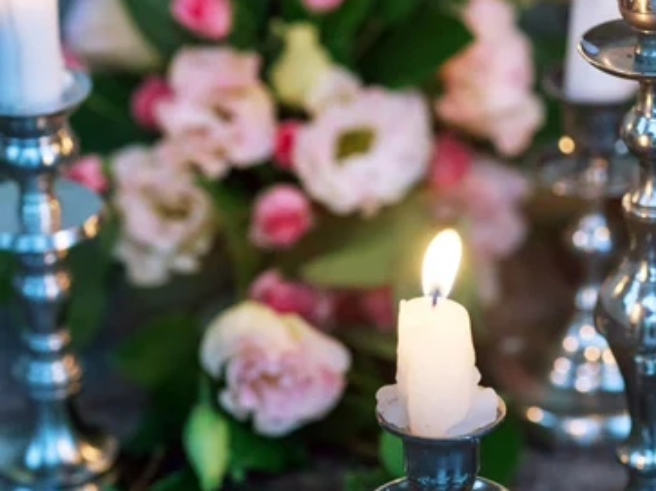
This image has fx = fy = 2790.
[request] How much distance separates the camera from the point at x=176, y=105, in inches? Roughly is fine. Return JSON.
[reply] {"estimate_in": 46}
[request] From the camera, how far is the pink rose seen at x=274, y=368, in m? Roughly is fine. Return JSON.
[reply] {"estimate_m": 1.11}
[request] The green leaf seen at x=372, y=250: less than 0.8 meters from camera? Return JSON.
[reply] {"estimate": false}
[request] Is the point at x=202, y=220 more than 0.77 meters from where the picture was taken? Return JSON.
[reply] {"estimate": true}
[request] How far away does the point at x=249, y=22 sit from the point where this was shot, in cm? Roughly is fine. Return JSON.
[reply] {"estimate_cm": 121}
